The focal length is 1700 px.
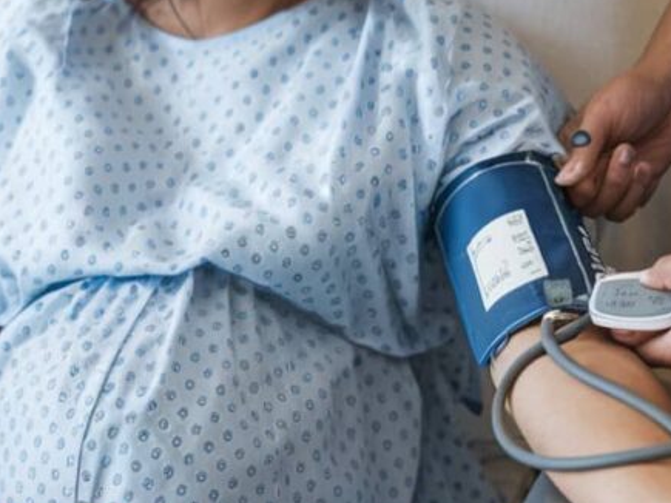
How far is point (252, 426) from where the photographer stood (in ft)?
4.54

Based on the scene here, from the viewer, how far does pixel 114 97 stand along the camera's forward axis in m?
1.57

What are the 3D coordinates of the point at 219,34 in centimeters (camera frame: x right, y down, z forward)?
(-11, -20, 159)

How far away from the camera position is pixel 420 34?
1501 millimetres

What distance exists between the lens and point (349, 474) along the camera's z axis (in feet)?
4.70

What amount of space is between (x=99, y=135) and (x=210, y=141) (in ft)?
0.32

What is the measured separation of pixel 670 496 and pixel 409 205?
44 centimetres

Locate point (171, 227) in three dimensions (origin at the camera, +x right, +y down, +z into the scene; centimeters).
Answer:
(-14, -2, 149)

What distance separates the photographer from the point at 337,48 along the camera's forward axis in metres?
1.54

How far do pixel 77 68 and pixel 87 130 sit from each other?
8cm

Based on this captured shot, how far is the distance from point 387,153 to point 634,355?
11.8 inches

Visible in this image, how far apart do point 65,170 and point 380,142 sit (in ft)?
0.91

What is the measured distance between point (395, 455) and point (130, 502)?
0.86 ft

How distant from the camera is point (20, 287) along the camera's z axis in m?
1.52

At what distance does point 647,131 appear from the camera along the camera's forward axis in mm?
1497

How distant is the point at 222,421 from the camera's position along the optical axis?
1.37 m

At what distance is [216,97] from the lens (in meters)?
1.55

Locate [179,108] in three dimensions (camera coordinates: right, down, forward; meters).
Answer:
(-0.14, -0.13, 1.56)
